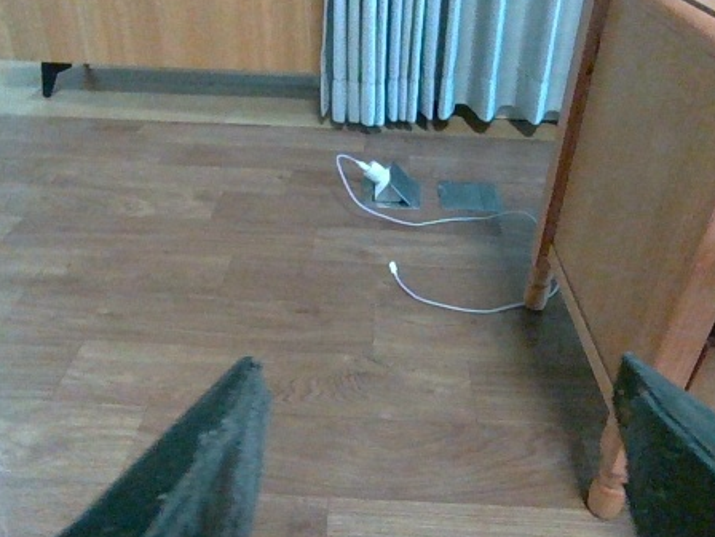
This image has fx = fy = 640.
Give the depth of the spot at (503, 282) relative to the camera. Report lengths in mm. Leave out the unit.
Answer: 1072
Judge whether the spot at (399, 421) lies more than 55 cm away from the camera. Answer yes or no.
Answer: yes
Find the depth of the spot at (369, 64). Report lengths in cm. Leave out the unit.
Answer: 146.6
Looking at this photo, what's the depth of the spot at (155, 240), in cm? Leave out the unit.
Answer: 115.2
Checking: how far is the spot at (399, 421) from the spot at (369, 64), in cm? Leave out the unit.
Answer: 93.0
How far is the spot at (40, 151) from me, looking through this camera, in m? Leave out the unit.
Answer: 1.449
